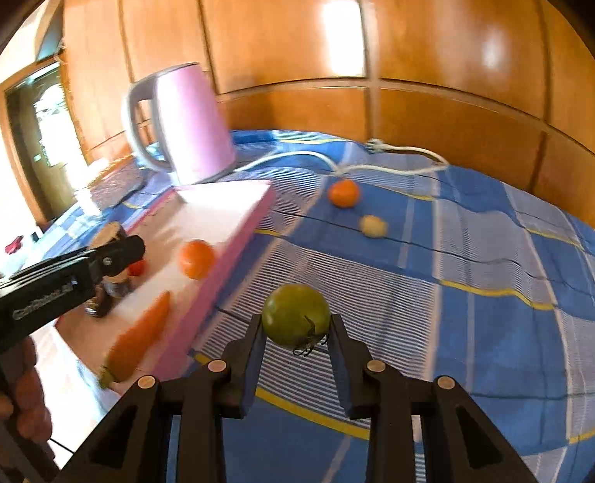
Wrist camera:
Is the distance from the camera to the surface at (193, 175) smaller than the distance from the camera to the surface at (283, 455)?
No.
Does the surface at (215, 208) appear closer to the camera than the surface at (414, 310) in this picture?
No.
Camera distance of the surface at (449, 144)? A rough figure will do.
Around 15 inches.
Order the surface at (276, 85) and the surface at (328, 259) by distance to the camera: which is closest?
The surface at (328, 259).
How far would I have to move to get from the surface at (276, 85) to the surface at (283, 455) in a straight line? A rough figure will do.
Around 24 inches.
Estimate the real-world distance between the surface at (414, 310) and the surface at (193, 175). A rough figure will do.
Around 16 inches.
